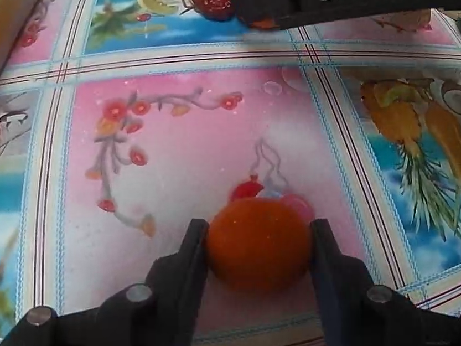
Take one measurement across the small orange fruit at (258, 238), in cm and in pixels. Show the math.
Physical size ≈ 3.1 cm
Endpoints: (256, 294), (261, 198)
Apparent size = √((261 - 256)² + (294 - 198)²) = 96 px
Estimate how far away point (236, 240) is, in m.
0.098
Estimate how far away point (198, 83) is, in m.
0.172
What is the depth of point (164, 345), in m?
0.061
